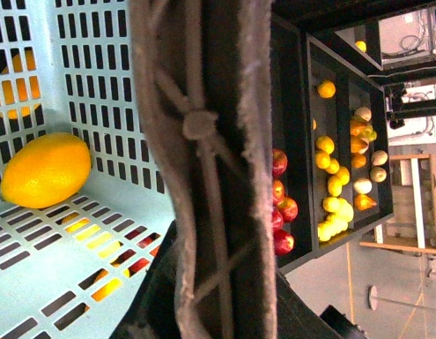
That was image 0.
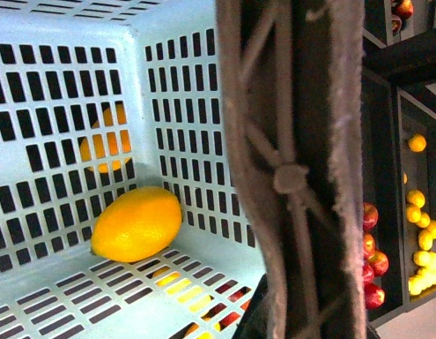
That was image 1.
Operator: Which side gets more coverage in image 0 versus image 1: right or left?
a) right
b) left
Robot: a) right
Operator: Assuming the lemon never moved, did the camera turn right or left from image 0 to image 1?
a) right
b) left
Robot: b) left
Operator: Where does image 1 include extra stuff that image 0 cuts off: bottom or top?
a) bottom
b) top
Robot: b) top
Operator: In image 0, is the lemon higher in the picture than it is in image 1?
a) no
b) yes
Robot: b) yes
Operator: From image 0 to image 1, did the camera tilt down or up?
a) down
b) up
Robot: b) up
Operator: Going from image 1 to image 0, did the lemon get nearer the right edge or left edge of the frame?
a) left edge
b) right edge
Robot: a) left edge
